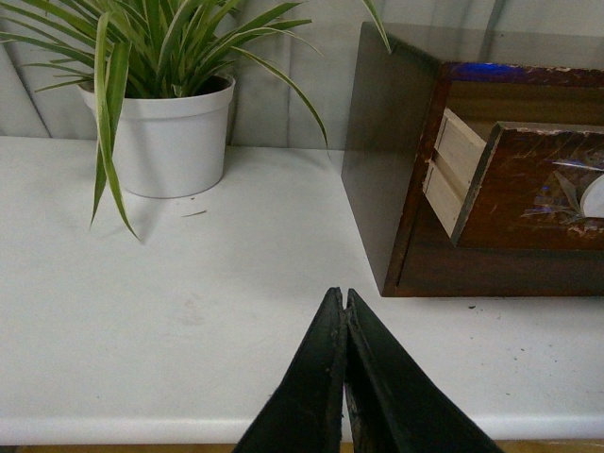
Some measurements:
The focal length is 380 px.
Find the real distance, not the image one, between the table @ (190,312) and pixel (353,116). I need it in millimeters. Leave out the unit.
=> 317
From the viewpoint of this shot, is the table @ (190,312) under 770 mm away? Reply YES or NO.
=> YES
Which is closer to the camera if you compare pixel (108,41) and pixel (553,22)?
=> pixel (108,41)
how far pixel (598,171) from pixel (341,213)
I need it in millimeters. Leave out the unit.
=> 298
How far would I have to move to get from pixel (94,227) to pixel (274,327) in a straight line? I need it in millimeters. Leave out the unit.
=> 244
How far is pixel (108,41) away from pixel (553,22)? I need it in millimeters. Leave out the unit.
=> 565
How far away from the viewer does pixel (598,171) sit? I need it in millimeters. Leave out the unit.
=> 203
